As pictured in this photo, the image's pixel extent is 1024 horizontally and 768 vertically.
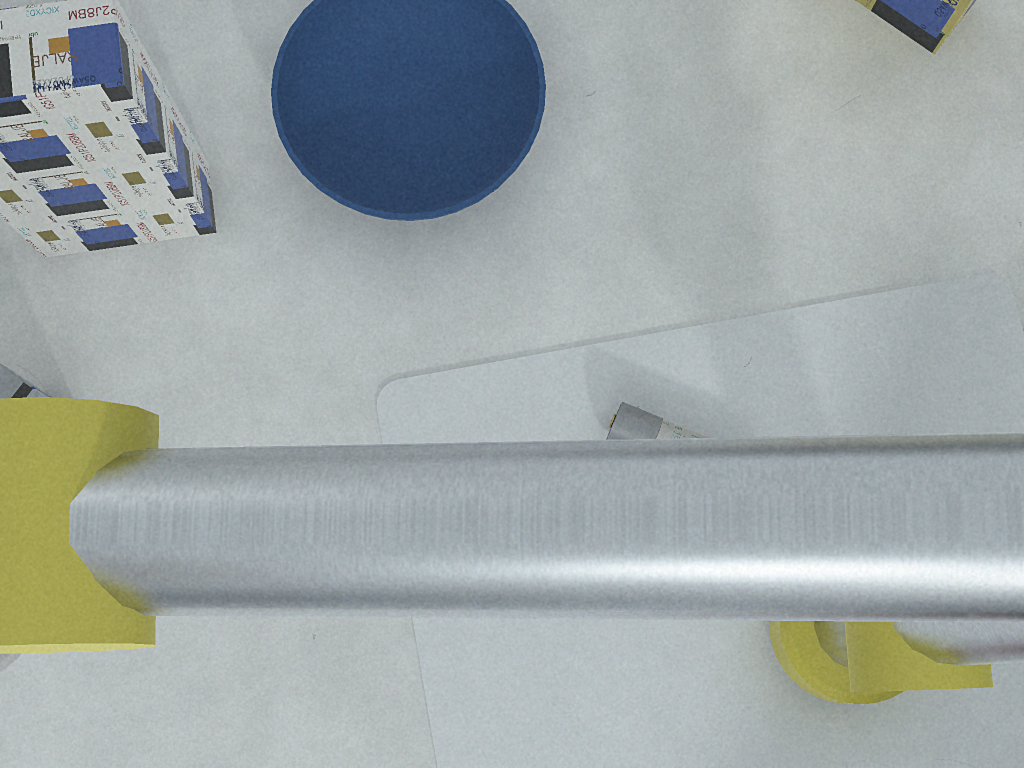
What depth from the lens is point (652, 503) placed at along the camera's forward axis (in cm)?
30.9

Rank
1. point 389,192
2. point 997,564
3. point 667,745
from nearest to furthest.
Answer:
1. point 997,564
2. point 667,745
3. point 389,192

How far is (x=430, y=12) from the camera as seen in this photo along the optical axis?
0.73 meters

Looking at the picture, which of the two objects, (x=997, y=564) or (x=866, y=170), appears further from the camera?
(x=866, y=170)

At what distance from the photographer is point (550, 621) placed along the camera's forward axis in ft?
2.23

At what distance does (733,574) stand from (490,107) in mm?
466

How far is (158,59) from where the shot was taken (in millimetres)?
742

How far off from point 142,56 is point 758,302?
0.32 m

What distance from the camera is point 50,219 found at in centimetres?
66.8

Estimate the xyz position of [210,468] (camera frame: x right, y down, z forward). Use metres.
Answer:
(-0.072, 0.020, 0.338)

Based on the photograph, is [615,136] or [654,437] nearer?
[654,437]

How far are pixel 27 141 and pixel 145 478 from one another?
293 millimetres

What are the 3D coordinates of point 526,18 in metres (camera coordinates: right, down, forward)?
(0.008, -0.193, 0.748)

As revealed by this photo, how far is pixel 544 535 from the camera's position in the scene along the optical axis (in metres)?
0.31

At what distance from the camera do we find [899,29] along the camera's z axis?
2.447 ft

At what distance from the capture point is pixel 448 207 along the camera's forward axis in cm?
68.4

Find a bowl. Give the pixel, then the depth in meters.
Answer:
(408, 102), 0.733 meters

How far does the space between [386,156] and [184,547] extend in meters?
0.42
